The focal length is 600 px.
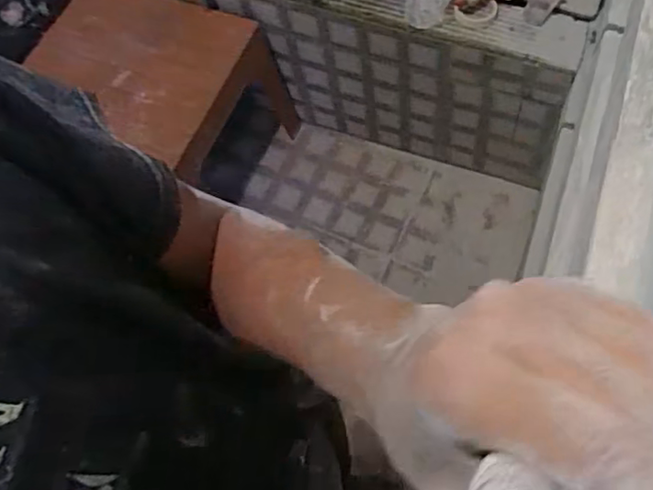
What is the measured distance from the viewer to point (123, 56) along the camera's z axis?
4.685 ft

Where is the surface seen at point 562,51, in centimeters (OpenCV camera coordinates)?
(50.5, -41.3, 117.0)

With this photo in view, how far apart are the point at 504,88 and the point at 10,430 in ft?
4.086

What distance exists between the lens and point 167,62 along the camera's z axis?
141.1 cm

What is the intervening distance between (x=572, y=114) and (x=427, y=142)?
0.546 m

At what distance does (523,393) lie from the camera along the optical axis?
137 mm

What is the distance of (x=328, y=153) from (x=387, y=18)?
55.5cm

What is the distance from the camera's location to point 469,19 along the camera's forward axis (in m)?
1.238

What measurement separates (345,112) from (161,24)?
0.509 m

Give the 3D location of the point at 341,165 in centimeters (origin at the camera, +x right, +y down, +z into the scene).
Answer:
(6.0, -24.3, 175.4)

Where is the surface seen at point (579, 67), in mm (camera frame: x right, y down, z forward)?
(539, -377, 1159)

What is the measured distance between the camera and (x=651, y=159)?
475 millimetres

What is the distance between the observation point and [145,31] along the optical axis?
143.0cm

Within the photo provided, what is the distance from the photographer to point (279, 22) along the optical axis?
4.572 feet

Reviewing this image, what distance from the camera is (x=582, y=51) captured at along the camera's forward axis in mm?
1155

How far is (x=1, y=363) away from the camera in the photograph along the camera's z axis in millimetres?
233
